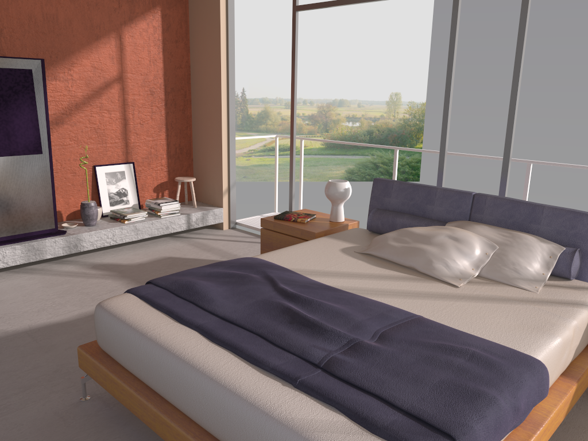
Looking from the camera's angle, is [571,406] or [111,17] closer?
[571,406]

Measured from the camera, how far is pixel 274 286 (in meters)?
2.69

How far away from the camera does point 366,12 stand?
71.7ft

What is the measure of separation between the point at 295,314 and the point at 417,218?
65.6 inches

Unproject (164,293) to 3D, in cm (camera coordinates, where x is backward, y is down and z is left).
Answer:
(-265, 38, 67)

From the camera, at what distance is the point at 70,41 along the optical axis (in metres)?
4.99

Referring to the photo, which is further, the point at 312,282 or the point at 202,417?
the point at 312,282

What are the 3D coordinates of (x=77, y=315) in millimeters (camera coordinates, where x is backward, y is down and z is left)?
(-3710, 692, 1575)

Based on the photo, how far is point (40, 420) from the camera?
253 cm

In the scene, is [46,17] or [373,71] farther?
[373,71]

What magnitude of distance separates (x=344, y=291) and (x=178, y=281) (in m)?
0.89

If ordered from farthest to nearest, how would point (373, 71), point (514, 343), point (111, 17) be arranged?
point (373, 71)
point (111, 17)
point (514, 343)

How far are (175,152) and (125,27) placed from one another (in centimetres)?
146

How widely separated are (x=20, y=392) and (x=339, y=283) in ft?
6.01

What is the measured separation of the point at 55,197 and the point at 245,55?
1829cm

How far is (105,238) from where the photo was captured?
5005mm

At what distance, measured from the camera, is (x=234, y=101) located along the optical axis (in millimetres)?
5813

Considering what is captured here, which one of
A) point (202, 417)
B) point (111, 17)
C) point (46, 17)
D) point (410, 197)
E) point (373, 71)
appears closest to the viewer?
point (202, 417)

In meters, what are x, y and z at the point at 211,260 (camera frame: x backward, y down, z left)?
(-4.97, 0.39, 0.81)

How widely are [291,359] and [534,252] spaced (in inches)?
69.6

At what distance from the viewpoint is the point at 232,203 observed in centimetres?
607

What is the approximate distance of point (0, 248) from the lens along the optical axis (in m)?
4.34

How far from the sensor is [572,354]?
2.47m
